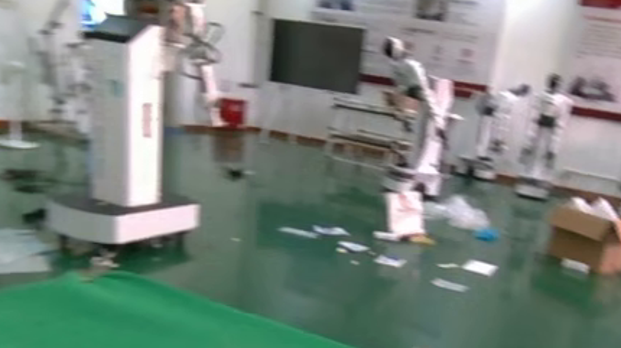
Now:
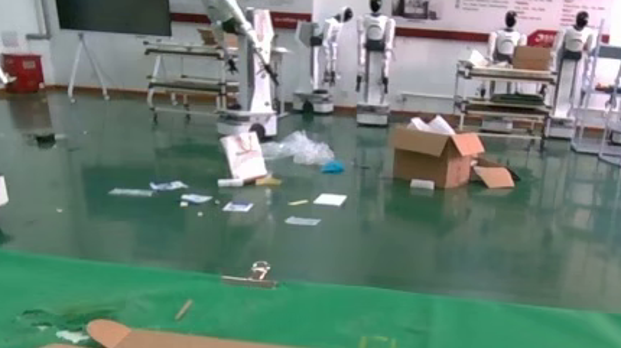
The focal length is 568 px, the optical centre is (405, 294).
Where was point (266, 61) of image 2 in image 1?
[440, 126]
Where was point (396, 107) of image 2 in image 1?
[558, 183]
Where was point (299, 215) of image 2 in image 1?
[447, 279]
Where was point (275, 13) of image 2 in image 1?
[454, 82]
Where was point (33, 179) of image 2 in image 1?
[219, 208]
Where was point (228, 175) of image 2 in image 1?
[385, 228]
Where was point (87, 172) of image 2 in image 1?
[263, 208]
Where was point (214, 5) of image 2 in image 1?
[402, 71]
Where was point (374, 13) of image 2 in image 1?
[551, 91]
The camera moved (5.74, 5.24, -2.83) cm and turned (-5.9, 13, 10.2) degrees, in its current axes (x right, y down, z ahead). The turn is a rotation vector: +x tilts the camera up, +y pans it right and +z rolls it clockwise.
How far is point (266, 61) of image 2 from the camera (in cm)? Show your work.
In image 1: (440, 126)
Lens distortion: small
Without the rotation = (440, 126) rotated by (5.9, -13, -10.2) degrees = (272, 65)
Parallax in x = 272 − 266 = 6 px, too small to triangulate
Depth ≈ 473.2 cm
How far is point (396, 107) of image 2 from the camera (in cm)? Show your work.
In image 1: (558, 183)
Lens distortion: small
Without the rotation = (558, 183) rotated by (5.9, -13, -10.2) degrees = (401, 111)
Parallax in x = 401 − 396 = 5 px, too small to triangulate
Depth ≈ 588.7 cm
